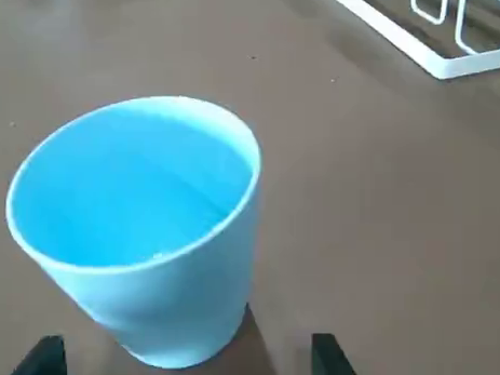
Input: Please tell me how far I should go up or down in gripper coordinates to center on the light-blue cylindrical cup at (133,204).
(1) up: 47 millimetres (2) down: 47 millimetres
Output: (1) up: 47 millimetres
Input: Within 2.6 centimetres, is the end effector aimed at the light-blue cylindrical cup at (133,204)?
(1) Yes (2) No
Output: (2) No
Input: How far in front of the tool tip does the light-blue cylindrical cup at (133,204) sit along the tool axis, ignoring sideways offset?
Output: 22 millimetres
